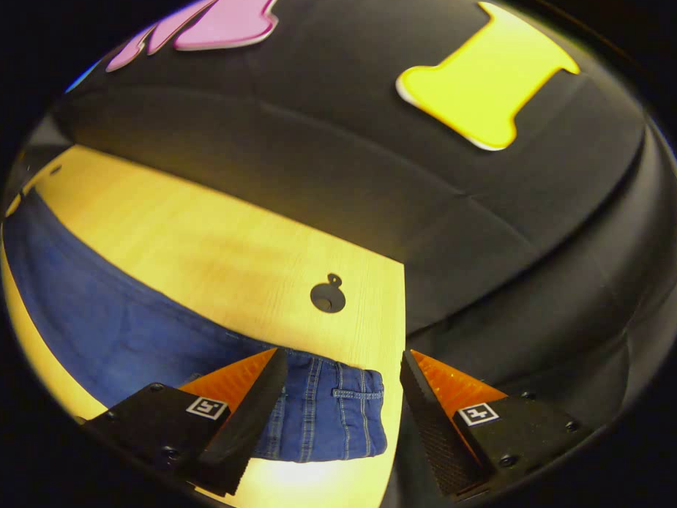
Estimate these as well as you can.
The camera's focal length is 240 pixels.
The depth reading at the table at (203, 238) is 32.1 centimeters.
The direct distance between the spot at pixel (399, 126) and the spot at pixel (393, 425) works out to 38.5 centimeters.
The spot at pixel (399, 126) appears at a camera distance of 19.5 centimeters.
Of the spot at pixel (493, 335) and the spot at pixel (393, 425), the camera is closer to the spot at pixel (393, 425).
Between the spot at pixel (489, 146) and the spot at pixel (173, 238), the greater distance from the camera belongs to the spot at pixel (173, 238).
